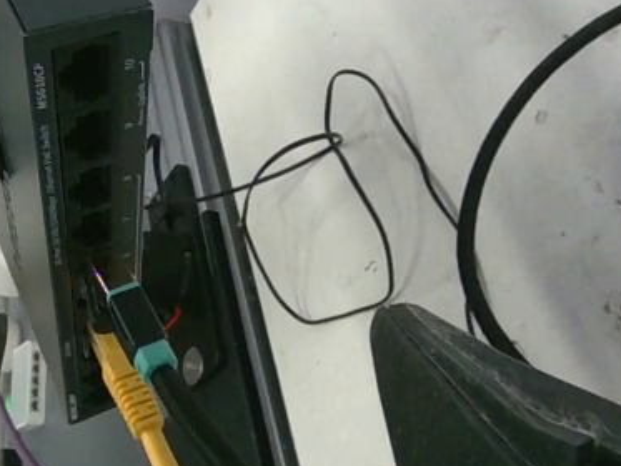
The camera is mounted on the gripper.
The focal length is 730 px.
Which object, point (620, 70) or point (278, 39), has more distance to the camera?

Point (278, 39).

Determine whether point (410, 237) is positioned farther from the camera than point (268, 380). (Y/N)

N.

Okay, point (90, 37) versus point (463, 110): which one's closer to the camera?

Point (90, 37).

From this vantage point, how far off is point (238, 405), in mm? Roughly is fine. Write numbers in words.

Five hundred ten millimetres.

